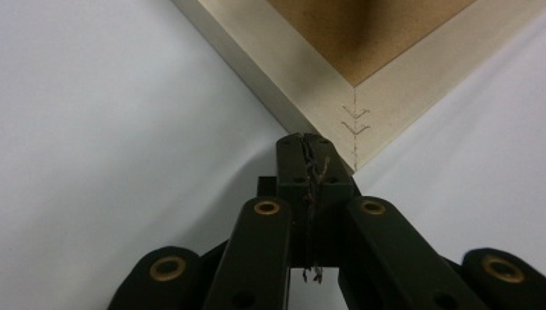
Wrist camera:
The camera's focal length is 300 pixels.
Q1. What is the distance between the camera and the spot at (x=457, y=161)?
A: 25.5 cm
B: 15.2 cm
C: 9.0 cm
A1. B

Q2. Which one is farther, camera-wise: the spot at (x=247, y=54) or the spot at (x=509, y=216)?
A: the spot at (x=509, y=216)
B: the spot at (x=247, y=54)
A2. A

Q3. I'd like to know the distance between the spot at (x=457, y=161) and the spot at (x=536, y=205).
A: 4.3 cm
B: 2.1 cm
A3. A

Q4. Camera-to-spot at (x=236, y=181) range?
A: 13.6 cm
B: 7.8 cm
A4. A

